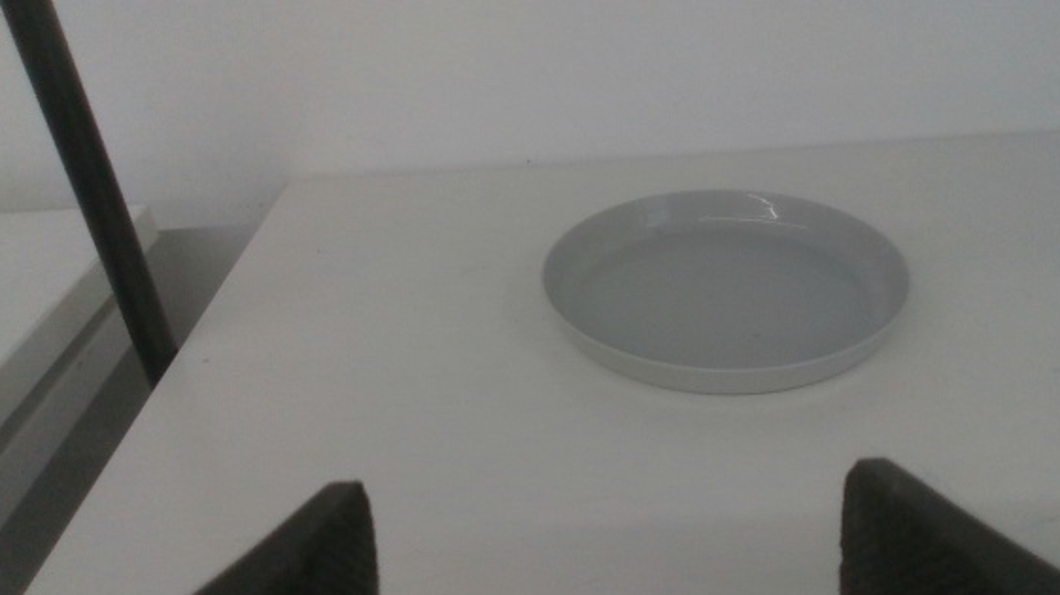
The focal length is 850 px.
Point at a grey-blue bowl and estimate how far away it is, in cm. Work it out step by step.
Pixel: (730, 286)
Edges: (547, 291), (907, 291)
Span in the image = 907 - 547 = 360 px
Physical span: about 18.3 cm
Depth = focal length * physical span / span in the image = 850 * 18.3 / 360 = 43.2 cm
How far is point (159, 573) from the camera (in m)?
0.317
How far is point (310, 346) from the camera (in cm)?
44.5
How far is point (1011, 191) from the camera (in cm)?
55.2
